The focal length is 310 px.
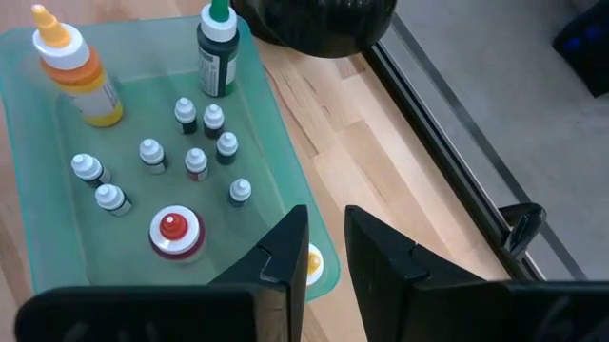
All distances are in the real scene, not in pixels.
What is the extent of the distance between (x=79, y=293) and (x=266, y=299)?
0.85 inches

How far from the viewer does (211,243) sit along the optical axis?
0.273 meters

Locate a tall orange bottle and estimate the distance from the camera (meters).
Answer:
[78,73], 0.211 meters

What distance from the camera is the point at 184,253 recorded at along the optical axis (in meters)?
0.188

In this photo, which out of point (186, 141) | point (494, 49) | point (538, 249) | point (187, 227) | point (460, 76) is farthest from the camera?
point (494, 49)

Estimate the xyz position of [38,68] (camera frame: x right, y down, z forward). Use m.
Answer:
(-0.221, -0.084, 0.256)

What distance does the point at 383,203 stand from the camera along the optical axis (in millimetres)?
333

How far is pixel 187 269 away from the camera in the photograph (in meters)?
0.261

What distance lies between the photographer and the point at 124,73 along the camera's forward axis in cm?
29.9

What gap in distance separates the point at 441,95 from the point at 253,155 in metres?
1.576

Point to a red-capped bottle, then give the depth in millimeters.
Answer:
(175,231), 173 millimeters

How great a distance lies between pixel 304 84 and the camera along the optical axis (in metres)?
0.355

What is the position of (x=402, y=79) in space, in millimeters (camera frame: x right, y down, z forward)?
(120, -110, 374)

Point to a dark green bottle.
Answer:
(218, 54)

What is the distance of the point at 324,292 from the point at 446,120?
5.167ft

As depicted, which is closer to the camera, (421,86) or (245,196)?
(245,196)

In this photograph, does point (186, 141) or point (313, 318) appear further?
point (186, 141)

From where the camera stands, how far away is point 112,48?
0.264 m

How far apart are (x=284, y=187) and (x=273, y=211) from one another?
0.026m

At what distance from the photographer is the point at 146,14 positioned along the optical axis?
1.081 ft
